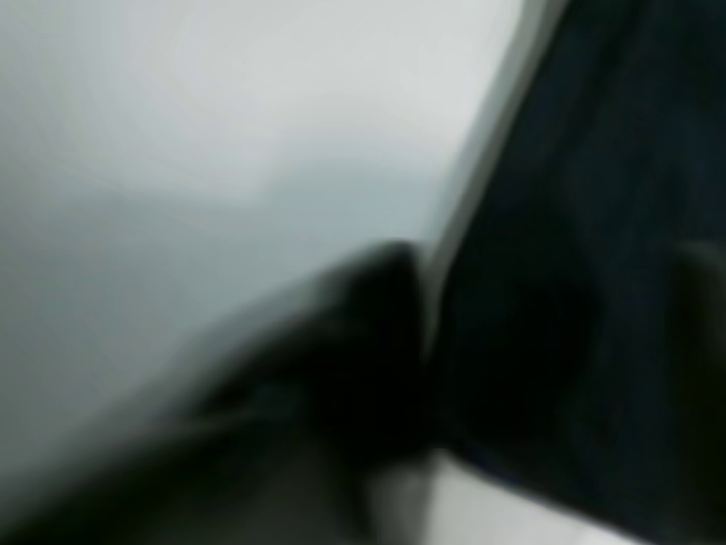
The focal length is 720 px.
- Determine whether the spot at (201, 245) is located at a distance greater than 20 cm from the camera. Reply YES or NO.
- NO
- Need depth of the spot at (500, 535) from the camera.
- 11.6 cm
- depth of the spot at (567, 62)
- 12.8 cm
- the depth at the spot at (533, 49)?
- 13.2 cm
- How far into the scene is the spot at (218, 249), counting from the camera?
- 12.5 cm
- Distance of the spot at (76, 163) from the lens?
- 12.7 cm
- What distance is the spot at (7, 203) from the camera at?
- 12.5 cm
